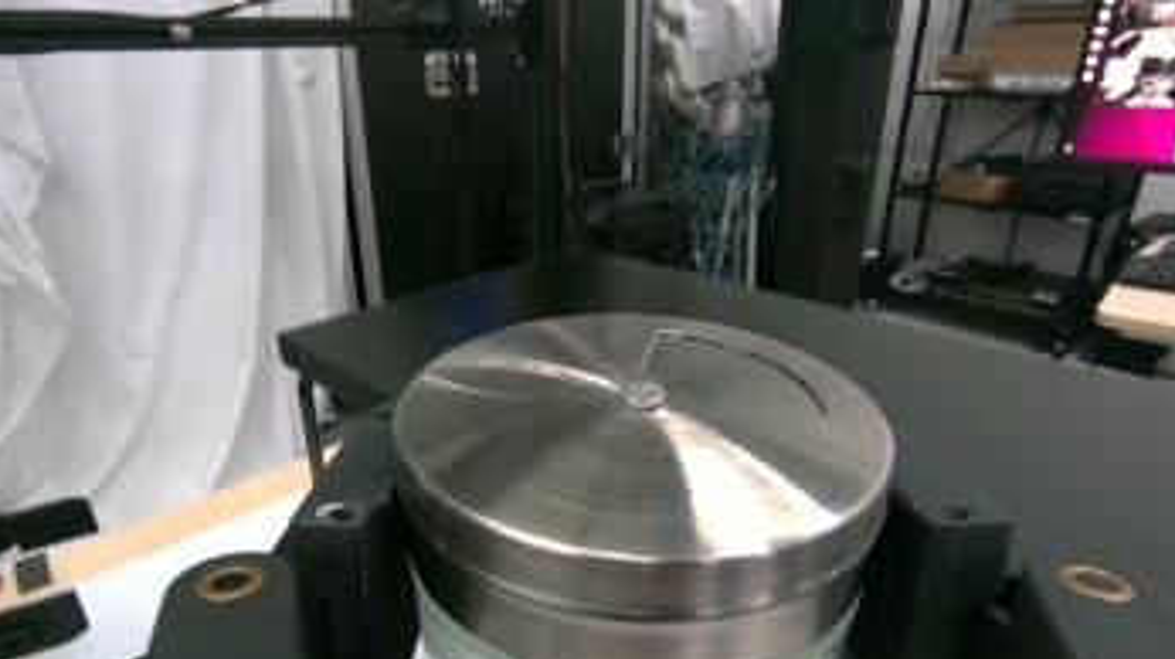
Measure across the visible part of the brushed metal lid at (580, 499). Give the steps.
Real size ~ 4.7 cm
Edges: (402, 499), (884, 499)
Apparent size = 884 - 402 = 482 px
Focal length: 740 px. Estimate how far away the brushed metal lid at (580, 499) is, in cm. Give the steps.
Distance from the camera = focal length * real size / apparent size = 740 * 4.7 / 482 = 7.2 cm
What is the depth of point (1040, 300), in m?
2.519
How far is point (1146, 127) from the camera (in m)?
1.207
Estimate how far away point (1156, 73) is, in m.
1.180
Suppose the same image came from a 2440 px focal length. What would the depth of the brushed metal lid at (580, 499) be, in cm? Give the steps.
Distance from the camera = focal length * real size / apparent size = 2440 * 4.7 / 482 = 23.8 cm
